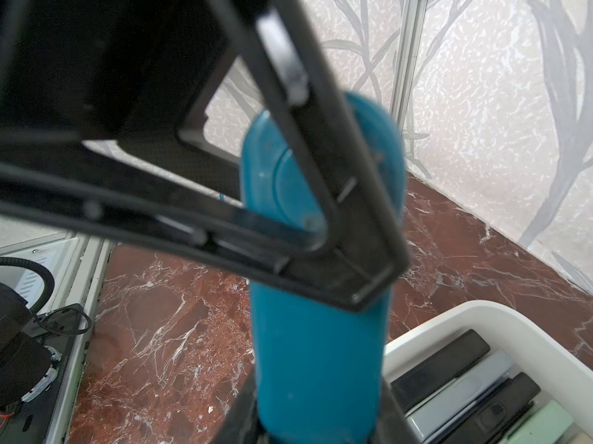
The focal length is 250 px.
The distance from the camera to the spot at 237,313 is 38.3 centimetres.
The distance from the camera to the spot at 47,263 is 48.9 centimetres.
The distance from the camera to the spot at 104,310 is 40.8 centimetres.
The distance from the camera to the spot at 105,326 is 38.7 centimetres.
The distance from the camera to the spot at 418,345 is 27.7 centimetres.
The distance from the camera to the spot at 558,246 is 40.5 centimetres.
